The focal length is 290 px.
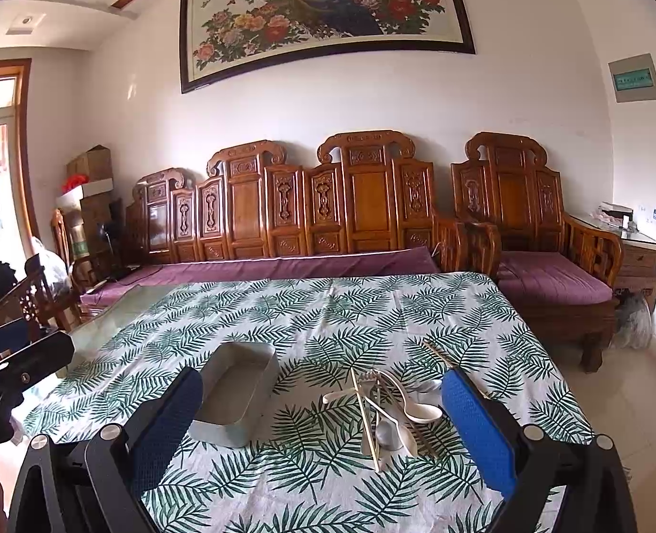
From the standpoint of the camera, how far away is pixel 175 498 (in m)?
0.260

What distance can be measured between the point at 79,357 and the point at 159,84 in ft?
6.260

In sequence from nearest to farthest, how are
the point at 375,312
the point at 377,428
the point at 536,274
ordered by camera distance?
the point at 377,428, the point at 375,312, the point at 536,274

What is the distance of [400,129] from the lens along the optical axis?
57.21 inches

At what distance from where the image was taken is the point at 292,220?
5.293 feet

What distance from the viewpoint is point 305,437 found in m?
0.377

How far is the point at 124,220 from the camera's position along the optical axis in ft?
6.125

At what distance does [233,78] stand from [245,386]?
1.770m

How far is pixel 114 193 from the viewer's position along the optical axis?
1.871 metres

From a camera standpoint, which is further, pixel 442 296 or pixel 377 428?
pixel 442 296

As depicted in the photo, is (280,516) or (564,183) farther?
(564,183)

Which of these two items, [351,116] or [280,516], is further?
[351,116]

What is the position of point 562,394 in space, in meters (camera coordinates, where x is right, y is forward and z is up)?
(0.414, 0.355, -0.212)

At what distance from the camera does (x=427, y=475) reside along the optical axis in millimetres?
290

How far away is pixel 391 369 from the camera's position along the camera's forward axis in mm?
507

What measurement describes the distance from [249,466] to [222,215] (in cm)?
158.3

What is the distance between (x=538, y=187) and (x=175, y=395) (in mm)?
1813

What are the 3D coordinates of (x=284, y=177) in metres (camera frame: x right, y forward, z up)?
(-0.241, 1.597, 0.507)

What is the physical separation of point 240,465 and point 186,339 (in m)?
0.425

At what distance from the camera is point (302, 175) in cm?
157.7

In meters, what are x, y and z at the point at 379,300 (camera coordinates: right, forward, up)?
(0.138, 0.770, -0.090)

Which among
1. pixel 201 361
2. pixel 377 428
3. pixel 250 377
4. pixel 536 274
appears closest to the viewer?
pixel 377 428

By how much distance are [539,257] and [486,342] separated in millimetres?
1023
